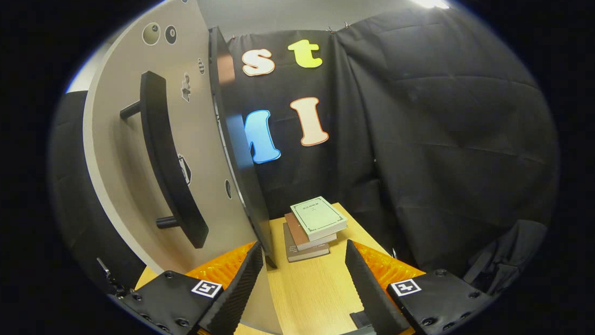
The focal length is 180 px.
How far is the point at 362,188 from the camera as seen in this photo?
912 millimetres

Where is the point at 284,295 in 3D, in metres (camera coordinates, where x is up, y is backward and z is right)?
(-0.460, -0.405, -0.046)

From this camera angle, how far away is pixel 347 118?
87.1cm

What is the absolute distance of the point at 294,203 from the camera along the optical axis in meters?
0.900

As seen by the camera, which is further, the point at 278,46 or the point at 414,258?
the point at 278,46

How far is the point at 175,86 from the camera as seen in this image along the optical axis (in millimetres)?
151

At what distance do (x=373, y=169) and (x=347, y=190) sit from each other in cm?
20.3

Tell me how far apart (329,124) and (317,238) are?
2.157ft

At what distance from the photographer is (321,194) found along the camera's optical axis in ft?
3.106

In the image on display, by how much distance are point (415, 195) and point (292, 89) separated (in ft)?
2.831

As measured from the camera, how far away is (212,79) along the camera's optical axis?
313mm

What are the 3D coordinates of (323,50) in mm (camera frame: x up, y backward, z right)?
(838, -840, 153)

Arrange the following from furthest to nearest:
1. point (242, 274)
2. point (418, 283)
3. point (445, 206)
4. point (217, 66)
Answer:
point (445, 206) > point (217, 66) > point (242, 274) > point (418, 283)

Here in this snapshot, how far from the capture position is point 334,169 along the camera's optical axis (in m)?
0.952

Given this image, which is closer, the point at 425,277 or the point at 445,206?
the point at 425,277

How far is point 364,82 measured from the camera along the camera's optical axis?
0.755m

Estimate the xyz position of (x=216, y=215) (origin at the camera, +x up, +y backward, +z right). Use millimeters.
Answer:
(-79, -228, -121)

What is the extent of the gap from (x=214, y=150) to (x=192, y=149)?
0.098 metres

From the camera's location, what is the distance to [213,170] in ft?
0.878

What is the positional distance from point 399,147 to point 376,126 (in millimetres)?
168

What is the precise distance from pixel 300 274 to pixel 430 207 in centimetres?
63.1

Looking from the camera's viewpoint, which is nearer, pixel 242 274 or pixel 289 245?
pixel 242 274

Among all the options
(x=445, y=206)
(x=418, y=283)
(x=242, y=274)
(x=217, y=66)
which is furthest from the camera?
(x=445, y=206)
